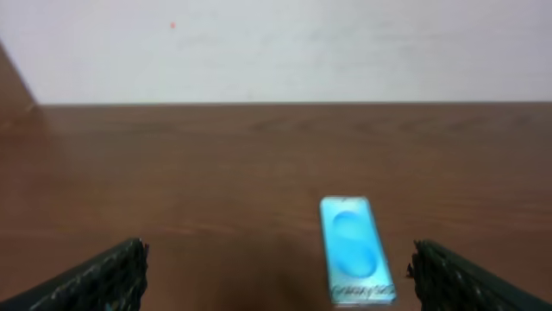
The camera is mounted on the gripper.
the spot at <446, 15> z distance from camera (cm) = 53.3
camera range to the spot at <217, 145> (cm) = 51.0
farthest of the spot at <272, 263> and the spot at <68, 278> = spot at <272, 263>
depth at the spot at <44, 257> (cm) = 33.7
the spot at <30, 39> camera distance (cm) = 54.7
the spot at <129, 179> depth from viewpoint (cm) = 44.2
